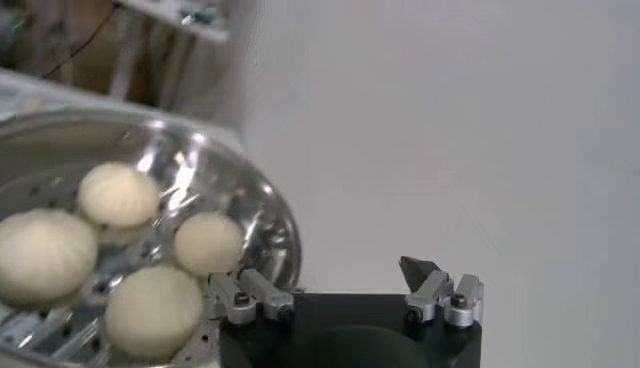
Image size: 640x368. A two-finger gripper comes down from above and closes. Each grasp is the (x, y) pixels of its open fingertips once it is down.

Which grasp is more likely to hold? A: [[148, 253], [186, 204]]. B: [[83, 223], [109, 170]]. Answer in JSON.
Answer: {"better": "B", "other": "misses"}

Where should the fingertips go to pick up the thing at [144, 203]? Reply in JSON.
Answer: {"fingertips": [[75, 182], [162, 212]]}

